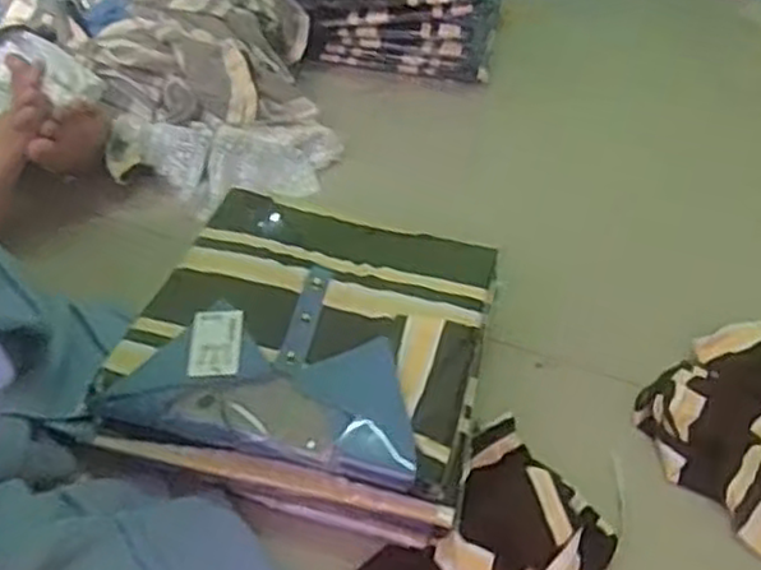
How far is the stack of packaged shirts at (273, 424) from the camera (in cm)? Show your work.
Edges: (106, 361), (470, 443)
Actual size ≈ 31.3 cm
Size in pixels = √((470 - 106)² + (443 - 361)²) = 373 px
Focal length ≈ 850 px
Depth = focal length × actual size / size in pixels = 850 × 31.3 / 373 = 71.3 cm
